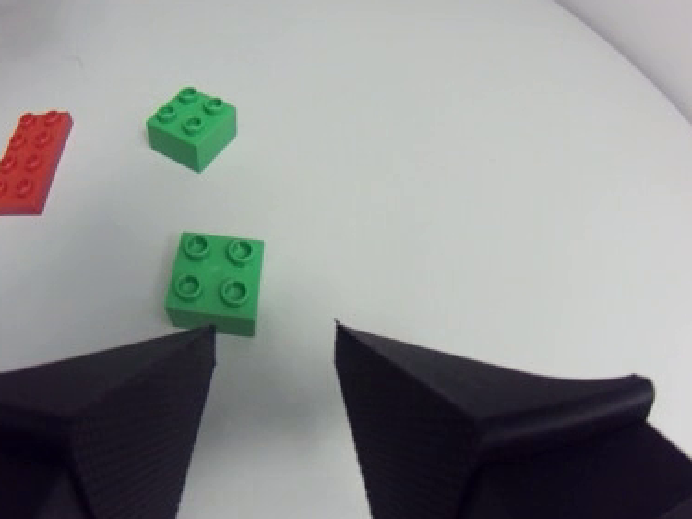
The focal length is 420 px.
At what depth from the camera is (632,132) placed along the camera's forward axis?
0.29 meters

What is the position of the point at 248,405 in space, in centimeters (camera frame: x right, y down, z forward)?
(-3.3, 5.2, 14.0)

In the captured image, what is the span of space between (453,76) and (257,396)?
9.33 inches

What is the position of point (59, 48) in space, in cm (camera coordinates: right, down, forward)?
(-19.6, -14.7, 21.6)

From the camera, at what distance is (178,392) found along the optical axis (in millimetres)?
76

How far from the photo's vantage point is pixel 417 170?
21.1 centimetres

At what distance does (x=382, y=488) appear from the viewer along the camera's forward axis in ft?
0.23

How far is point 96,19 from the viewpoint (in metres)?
0.24

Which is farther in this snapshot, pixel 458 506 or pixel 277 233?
pixel 277 233

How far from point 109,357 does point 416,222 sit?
0.15m

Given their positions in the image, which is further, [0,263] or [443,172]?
[443,172]

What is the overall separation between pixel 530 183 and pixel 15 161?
0.910 feet

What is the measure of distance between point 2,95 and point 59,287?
16.0cm

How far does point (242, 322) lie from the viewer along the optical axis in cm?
14.0

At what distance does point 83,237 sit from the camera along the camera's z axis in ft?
0.51

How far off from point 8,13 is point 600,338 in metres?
0.50

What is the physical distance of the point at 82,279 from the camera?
0.15 meters

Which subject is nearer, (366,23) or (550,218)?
(550,218)

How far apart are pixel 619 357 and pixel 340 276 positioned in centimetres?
15.3

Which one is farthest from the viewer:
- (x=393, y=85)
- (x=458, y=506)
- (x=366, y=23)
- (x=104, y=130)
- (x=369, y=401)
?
(x=366, y=23)

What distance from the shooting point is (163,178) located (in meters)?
0.18

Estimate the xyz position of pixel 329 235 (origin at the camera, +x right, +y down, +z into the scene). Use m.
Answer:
(-0.007, -0.010, 0.181)

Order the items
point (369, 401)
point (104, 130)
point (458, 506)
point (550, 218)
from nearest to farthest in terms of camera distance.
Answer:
point (458, 506)
point (369, 401)
point (104, 130)
point (550, 218)
